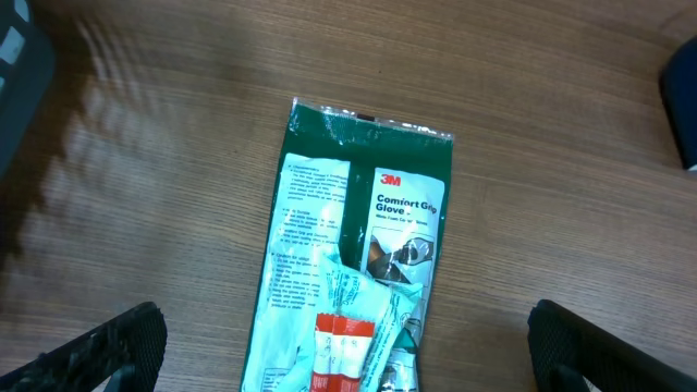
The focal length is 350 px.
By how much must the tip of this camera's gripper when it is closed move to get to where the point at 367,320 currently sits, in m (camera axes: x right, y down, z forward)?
(0.011, 0.044, 0.126)

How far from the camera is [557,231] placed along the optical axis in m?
0.305

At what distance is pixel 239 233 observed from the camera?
268 mm

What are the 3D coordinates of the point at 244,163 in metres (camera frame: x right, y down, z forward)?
(-0.083, -0.026, 0.277)

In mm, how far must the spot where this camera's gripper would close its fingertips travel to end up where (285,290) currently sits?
166

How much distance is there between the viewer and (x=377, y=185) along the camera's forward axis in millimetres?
274

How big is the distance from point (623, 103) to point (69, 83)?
1.589ft

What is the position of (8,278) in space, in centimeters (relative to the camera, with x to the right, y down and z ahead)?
(-23.6, 5.6, 24.1)

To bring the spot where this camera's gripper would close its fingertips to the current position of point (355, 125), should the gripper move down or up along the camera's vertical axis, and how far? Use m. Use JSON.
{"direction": "up", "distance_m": 0.092}

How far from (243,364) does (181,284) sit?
2.87 inches

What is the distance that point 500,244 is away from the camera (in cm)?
29.6

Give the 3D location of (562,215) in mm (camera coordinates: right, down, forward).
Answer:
(186, 16, 309)

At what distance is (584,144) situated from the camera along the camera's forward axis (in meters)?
0.324

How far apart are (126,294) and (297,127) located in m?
0.174

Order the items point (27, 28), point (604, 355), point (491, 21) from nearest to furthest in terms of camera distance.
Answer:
point (604, 355) → point (27, 28) → point (491, 21)

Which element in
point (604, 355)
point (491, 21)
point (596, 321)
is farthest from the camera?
point (491, 21)

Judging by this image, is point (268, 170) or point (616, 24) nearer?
point (268, 170)

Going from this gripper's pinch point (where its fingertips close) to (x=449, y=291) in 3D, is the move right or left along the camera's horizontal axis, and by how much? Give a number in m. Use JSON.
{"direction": "right", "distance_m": 0.080}

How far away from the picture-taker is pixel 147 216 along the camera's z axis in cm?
26.0

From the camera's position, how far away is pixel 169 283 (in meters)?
0.255

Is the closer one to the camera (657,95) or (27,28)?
(27,28)

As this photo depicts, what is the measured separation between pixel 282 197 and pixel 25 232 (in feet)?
0.595

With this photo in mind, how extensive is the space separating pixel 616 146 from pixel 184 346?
40.7 cm

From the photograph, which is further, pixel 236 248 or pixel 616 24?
pixel 616 24

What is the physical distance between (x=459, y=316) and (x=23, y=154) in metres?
0.350

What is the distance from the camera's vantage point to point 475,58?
0.323 metres

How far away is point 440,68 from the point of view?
1.036ft
